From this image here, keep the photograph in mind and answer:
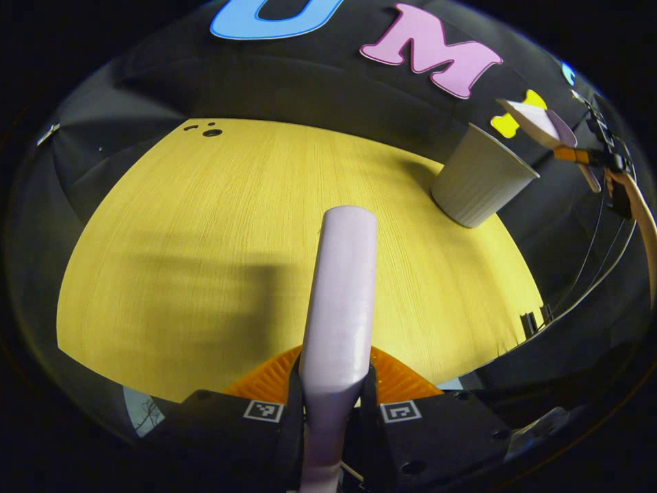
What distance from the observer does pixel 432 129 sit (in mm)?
547

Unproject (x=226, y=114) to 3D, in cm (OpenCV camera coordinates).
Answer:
(-28.4, -42.1, 46.0)

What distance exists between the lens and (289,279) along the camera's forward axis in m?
0.261

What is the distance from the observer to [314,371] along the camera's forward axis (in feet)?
0.300

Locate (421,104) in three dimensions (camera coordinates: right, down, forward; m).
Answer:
(0.270, -0.472, 0.467)

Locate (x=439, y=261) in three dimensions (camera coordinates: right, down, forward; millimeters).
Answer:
(201, 29, 360)

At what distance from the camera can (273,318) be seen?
0.227 metres

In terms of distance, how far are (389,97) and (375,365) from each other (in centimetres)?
65.9

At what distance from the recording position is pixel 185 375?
0.153 meters

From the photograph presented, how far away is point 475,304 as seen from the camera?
32.5cm

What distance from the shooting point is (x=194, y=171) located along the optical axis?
0.329 metres

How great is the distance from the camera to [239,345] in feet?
0.645

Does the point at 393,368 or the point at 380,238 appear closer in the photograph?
the point at 393,368

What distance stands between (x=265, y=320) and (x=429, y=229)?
35.4 cm

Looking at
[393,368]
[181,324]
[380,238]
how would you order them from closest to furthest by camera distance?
[393,368] < [181,324] < [380,238]

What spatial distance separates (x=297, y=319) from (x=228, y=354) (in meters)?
0.091

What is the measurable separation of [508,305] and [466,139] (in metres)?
0.429

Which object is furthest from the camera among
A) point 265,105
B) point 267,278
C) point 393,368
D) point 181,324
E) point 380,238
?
point 265,105

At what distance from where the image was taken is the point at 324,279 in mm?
116

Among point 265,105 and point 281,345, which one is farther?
point 265,105

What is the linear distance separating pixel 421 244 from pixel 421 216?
90 mm

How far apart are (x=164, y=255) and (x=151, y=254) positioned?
22 mm

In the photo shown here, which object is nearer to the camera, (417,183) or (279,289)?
(279,289)
